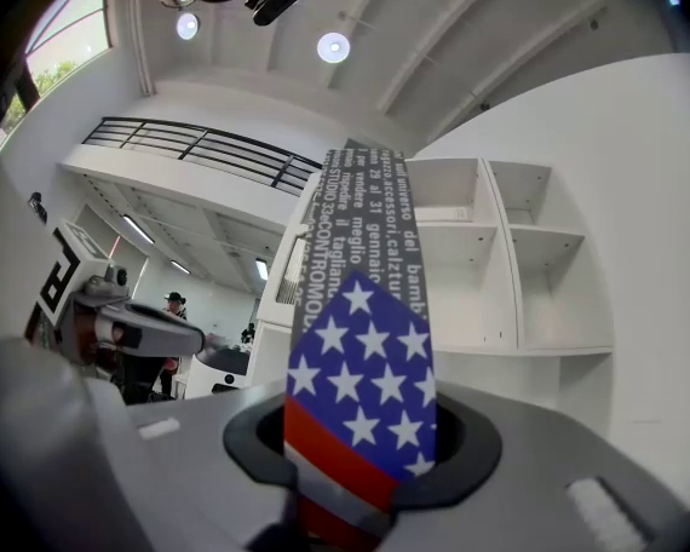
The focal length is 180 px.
Checking: how far is the surface at (288, 208) from my camera right now, in m? Round it. Just the number.
2.1
Which one is less deep in the scene, the surface at (502, 185) or the surface at (240, 150)?
surface at (502, 185)
From where this photo was taken, how far away is the surface at (247, 139), in m? Round it. Just the number.
2.4
Estimate the distance between the camera and the surface at (263, 171). (Unit: m) Round it. Just the number.
2.5
Depth to the surface at (293, 139), please. (Unit: m) Round it. Just the number.
2.7
